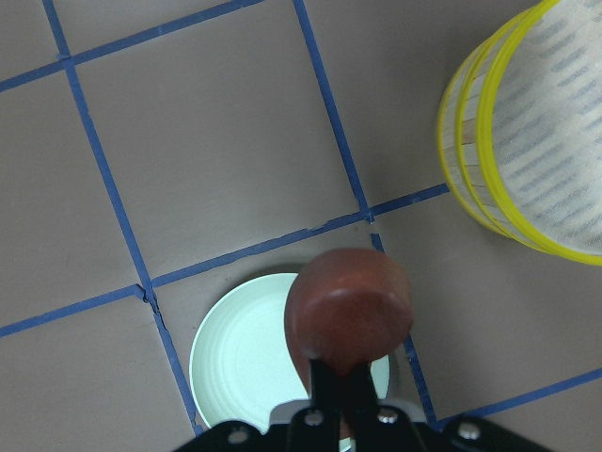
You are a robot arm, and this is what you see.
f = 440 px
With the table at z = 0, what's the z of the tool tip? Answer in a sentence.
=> To bring its tips level with the table, the hand must descend 29.5 cm.
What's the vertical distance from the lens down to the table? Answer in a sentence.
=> The camera is 45.1 cm above the table.
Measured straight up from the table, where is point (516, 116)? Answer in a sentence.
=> Relative to the table, the height of point (516, 116) is 9.1 cm.
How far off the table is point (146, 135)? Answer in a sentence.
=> Measured up from the table, point (146, 135) is at 0.0 cm.
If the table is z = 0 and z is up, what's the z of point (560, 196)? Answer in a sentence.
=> Measured up from the table, point (560, 196) is at 9.2 cm.
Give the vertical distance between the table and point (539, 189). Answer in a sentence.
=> Measured up from the table, point (539, 189) is at 9.1 cm.
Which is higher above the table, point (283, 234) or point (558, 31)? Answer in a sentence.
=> The one that's higher is point (558, 31).
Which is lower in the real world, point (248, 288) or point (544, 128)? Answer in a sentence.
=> The one that's lower is point (248, 288).
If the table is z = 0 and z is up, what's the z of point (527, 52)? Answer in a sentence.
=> Relative to the table, the height of point (527, 52) is 9.9 cm.
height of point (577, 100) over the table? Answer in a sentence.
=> Point (577, 100) is 9.2 cm above the table.
